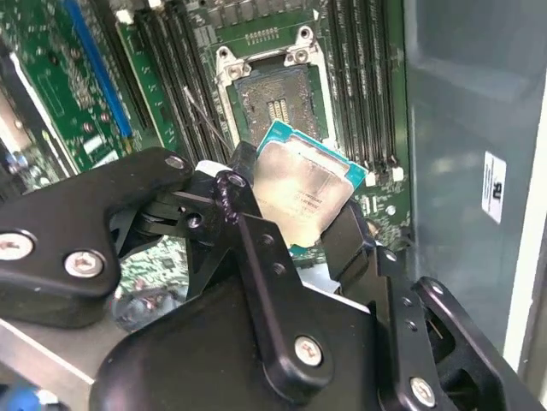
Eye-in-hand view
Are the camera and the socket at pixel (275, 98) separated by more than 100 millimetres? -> Yes.
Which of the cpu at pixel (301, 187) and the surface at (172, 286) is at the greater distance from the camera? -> The surface at (172, 286).
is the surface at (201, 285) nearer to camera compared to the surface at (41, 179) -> Yes.
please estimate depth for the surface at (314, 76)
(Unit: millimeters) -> 237 millimetres.
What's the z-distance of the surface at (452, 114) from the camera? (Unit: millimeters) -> 181 millimetres.
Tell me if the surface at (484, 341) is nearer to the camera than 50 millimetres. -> No.
